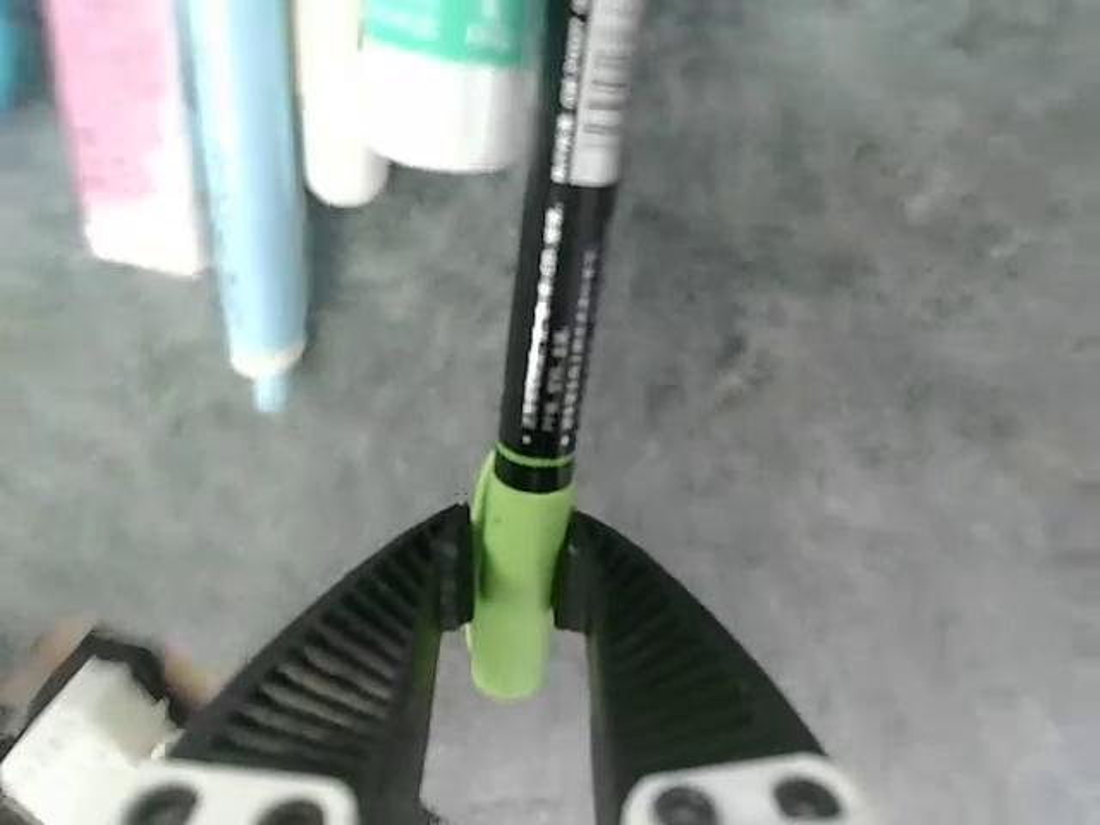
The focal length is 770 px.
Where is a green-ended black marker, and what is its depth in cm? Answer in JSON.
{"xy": [525, 485], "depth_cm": 11.2}
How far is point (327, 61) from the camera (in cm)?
9.3
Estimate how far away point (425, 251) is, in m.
0.118
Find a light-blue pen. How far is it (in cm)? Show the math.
Location: (243, 67)
Edges: (210, 207), (302, 200)
Size in the image = sqrt((302 - 210)**2 + (207 - 200)**2) = 92 px
Real size ~ 1.2 cm
Depth = focal length * real size / size in the image = 770 * 1.2 / 92 = 10.0 cm
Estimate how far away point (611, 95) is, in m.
0.086
